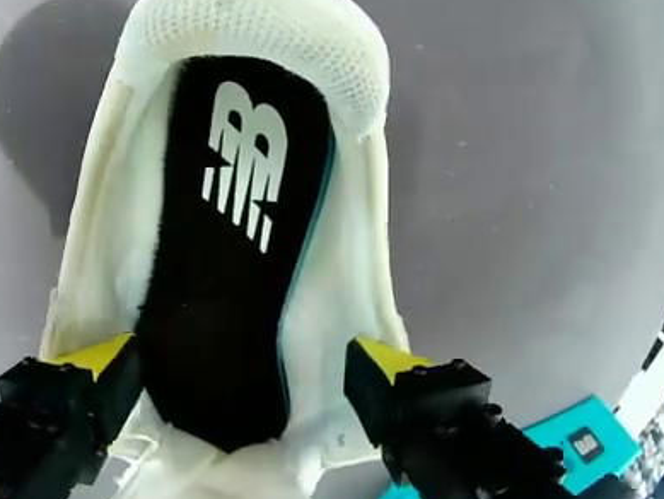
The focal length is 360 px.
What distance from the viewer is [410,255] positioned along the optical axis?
205 mm

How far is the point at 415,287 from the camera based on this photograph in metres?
0.216

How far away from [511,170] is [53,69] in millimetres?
259

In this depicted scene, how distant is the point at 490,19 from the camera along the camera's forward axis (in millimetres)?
162

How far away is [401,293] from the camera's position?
0.703 feet

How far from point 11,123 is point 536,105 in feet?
0.992

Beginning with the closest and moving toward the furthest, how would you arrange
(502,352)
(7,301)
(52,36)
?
1. (52,36)
2. (7,301)
3. (502,352)

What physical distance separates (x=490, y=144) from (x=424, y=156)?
0.047 m

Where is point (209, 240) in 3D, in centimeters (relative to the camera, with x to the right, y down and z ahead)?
(-4.7, -0.3, 13.4)

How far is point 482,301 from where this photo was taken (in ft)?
0.783

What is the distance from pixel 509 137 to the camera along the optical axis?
194mm

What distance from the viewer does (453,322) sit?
9.38 inches

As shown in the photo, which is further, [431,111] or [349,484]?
[349,484]

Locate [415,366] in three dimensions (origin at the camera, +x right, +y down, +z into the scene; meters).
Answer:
(0.024, 0.032, 0.095)

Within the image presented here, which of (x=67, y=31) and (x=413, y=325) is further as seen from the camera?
(x=413, y=325)

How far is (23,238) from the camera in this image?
142mm

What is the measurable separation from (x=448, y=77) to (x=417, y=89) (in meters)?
0.021

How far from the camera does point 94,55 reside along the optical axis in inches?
4.69

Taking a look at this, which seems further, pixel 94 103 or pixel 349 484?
pixel 349 484

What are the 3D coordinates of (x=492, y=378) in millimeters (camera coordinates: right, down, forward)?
(147, 115, 286)

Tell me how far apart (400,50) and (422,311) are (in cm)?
15.3

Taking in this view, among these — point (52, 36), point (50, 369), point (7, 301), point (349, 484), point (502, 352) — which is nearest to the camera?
point (50, 369)

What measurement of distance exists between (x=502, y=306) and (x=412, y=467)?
20.4 cm
